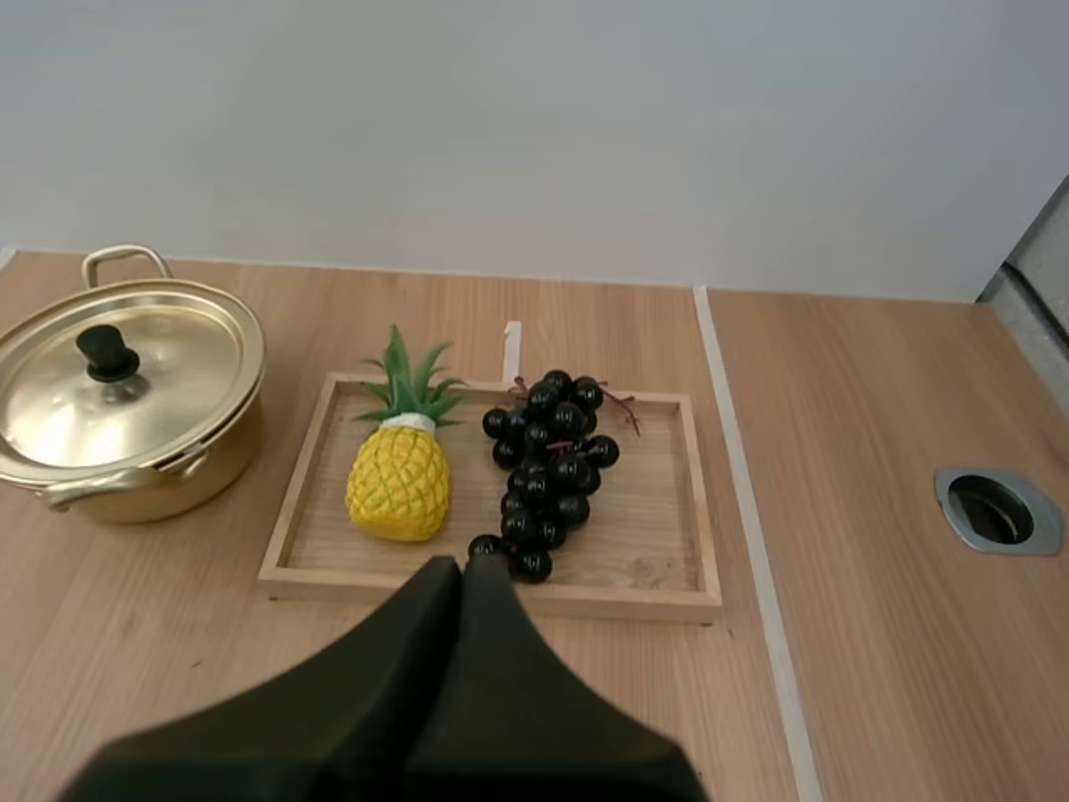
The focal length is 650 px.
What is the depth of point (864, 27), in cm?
41.9
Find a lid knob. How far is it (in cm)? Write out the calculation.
Pixel: (112, 363)
Edges: (98, 326), (119, 380)
Apparent span = √((119 − 98)² + (380 − 326)²) = 58 px
Physical span ≈ 3.3 cm
Depth = focal length × physical span / apparent span = 650 × 3.3 / 58 = 37.0 cm
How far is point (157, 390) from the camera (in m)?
0.379
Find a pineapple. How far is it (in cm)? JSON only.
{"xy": [398, 477], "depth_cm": 36.0}
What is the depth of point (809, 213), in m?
0.526
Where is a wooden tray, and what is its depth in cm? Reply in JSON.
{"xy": [640, 560], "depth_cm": 39.7}
